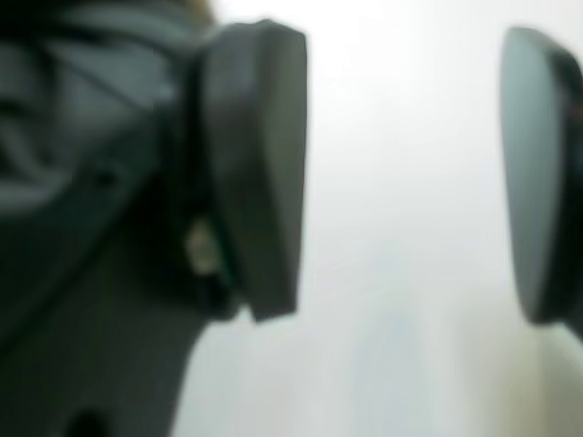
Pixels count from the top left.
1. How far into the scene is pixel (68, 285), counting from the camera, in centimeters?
7.1 cm, roughly.
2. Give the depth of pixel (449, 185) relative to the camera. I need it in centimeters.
15.6 cm.
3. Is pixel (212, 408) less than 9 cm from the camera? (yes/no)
no
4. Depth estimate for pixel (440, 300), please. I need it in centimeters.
That's 15.2 cm.
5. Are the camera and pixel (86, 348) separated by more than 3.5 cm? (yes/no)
yes
